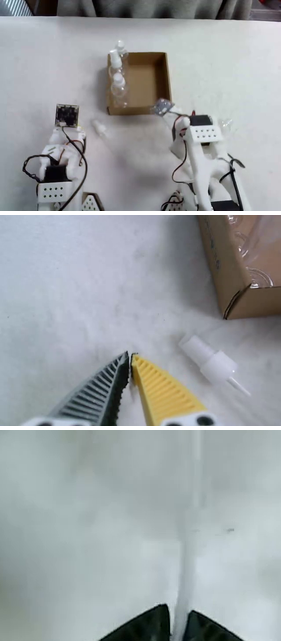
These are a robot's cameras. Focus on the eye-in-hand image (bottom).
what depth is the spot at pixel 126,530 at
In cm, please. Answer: 14.3 cm
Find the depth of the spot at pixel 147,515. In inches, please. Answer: 5.5 in
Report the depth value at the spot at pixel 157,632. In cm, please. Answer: 12.4 cm
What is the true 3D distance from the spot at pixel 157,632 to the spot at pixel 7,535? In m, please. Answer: 0.058 m
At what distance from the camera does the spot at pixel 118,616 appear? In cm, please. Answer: 15.5 cm
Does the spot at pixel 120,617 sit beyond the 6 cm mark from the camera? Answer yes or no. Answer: Yes
